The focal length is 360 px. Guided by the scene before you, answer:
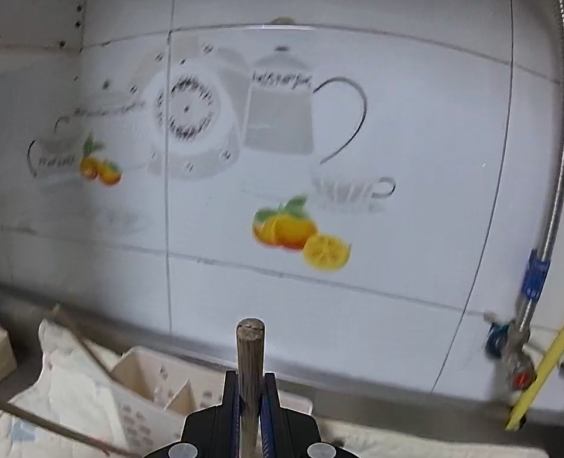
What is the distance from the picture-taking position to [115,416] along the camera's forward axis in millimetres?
395

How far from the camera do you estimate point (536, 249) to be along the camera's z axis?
0.973ft

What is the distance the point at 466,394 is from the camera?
35.7 centimetres

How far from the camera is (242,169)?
1.154 feet

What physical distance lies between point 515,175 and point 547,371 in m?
0.223

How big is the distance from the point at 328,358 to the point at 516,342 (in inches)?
8.26

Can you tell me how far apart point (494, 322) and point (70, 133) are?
0.530 m

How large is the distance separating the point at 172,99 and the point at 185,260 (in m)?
0.178

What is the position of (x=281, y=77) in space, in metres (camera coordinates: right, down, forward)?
(0.002, -0.142, 0.318)

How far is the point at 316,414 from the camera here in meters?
0.379

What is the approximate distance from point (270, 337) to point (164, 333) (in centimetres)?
14.0

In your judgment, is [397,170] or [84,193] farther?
[84,193]

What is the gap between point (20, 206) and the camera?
438 mm

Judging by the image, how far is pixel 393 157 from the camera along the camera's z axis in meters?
0.315

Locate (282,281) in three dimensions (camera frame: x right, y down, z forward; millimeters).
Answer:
(0, 54, 375)

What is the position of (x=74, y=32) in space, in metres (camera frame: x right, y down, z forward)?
(-0.229, -0.244, 0.330)

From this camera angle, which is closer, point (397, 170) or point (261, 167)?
point (397, 170)

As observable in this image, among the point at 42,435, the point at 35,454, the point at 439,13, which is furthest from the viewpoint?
the point at 42,435

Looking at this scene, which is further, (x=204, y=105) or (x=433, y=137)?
(x=204, y=105)

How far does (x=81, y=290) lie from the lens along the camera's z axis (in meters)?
0.451

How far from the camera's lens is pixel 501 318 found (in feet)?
1.063

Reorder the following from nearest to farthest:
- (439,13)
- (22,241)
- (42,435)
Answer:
(439,13) → (42,435) → (22,241)

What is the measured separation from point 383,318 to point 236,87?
27.3 centimetres
